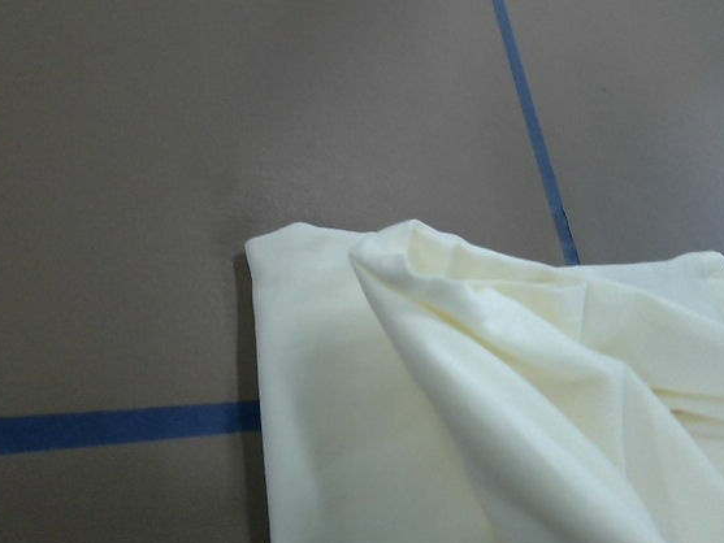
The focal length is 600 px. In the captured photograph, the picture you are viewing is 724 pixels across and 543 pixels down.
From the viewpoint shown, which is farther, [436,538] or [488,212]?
[488,212]

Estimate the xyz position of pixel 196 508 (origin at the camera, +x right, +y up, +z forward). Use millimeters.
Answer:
(-50, -72, 181)

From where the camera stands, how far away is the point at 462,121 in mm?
308

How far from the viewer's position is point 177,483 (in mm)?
181

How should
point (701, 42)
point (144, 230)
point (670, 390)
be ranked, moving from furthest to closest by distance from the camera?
point (701, 42) > point (670, 390) > point (144, 230)

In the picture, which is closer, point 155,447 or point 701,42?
point 155,447

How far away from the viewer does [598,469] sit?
204mm

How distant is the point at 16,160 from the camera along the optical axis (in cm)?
19.6

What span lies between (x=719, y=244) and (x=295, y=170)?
28.6 centimetres

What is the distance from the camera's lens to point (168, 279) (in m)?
0.204

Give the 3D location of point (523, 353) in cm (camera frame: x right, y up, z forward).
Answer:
(5.7, -2.9, 21.5)

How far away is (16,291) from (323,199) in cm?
11.6

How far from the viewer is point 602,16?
16.54 inches

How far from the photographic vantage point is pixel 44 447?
168mm

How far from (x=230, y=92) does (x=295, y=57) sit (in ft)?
0.135

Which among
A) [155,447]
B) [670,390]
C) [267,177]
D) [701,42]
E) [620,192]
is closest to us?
[155,447]

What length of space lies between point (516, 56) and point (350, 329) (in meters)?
0.215

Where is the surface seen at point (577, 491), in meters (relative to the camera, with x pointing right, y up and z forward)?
(0.069, -0.070, 0.192)

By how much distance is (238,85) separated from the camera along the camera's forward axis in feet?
0.816

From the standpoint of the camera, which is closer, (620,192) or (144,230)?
(144,230)

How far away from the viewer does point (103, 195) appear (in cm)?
20.5

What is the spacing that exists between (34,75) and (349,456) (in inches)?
6.74

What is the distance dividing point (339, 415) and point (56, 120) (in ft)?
0.463
